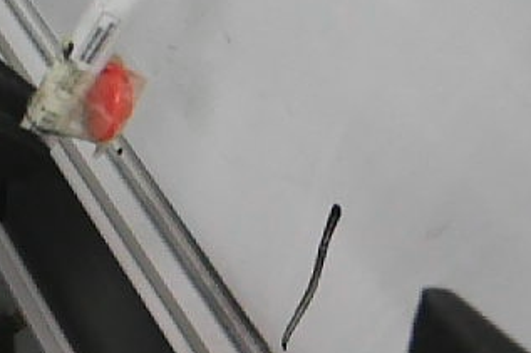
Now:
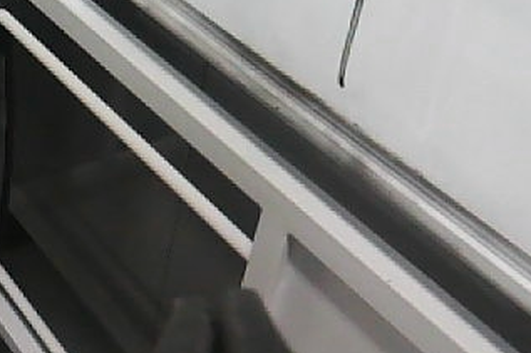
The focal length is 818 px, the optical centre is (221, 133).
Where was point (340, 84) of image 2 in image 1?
[283, 347]
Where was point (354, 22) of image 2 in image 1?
[297, 315]
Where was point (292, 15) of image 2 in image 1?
[245, 268]
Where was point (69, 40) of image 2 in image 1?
hidden
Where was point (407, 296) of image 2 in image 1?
out of view
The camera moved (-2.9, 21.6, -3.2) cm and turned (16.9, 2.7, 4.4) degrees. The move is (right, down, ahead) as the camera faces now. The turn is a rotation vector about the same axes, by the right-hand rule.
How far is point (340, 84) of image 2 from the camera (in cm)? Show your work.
Same point in image 1: (283, 347)
Lens distortion: small
Without the rotation = (283, 347) rotated by (-16.9, -2.7, -4.4) degrees = (278, 629)
Disparity in y = 629 - 84 = 545 px
Pixels from centre = 629 - 133 = 496 px
Depth = (focal length * move down - pixels from centre * move ahead) / disparity = (818 * 21.6 - 496 * (-3.2)) / 545 = (17668.8 - (-1587.2)) / 545 = 19256 / 545 = 35.3 cm
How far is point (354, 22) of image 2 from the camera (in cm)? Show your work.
Same point in image 1: (297, 315)
Lens distortion: small
Without the rotation = (297, 315) rotated by (-16.9, -2.7, -4.4) degrees = (290, 587)
Disparity in y = 587 - 22 = 565 px
Pixels from centre = 587 - 133 = 454 px
Depth = (focal length * move down - pixels from centre * move ahead) / disparity = (818 * 21.6 - 454 * (-3.2)) / 565 = (17668.8 - (-1452.8)) / 565 = 19121.6 / 565 = 33.8 cm
